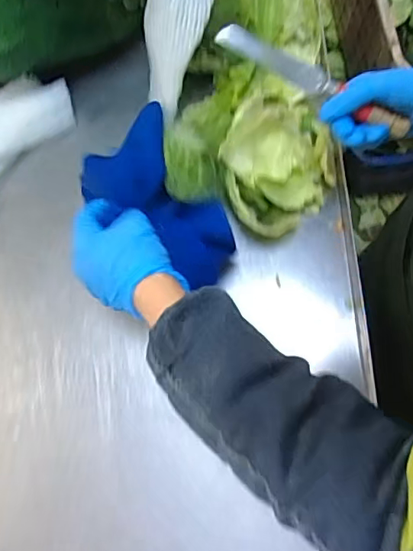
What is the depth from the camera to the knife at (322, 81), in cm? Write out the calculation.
Edge pixels: (221, 30), (406, 133)
True span across the view ≈ 20.9 cm
Apparent span = √((406 − 221)² + (133 − 30)²) = 212 px
Focal length ≈ 520 px
Distance = focal length × true span / apparent span = 520 × 20.9 / 212 = 51.3 cm
